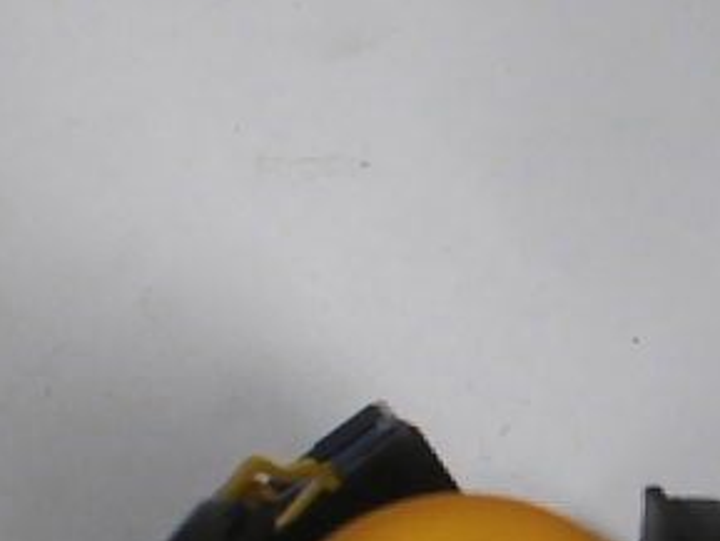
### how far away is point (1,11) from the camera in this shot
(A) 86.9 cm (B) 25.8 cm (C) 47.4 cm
B

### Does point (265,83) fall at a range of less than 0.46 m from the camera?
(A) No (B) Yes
B

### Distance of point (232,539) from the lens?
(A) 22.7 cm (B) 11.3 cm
B

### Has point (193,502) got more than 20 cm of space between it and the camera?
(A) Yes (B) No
A

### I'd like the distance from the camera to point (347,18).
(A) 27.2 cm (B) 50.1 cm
A

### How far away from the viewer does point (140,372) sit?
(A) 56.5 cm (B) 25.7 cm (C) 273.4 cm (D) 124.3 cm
B

